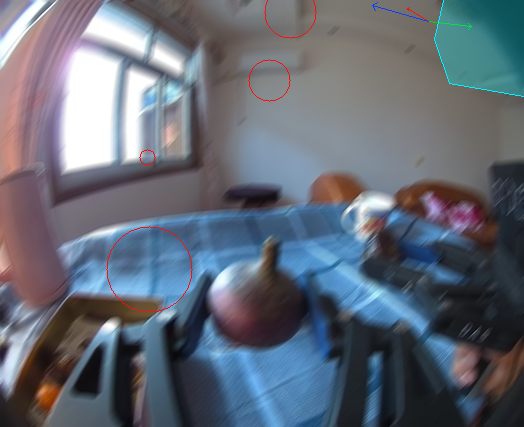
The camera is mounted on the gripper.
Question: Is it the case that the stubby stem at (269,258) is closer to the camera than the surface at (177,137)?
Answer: yes

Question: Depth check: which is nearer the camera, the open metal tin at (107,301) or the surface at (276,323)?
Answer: surface at (276,323)

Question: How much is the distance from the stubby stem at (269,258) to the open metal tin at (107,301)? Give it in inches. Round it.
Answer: 9

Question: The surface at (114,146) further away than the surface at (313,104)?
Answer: no

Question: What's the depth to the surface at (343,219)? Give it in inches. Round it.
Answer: 19

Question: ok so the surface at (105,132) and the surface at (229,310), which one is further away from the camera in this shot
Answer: surface at (105,132)

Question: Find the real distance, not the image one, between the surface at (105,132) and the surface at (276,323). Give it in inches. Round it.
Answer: 61

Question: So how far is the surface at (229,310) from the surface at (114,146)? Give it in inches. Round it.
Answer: 61

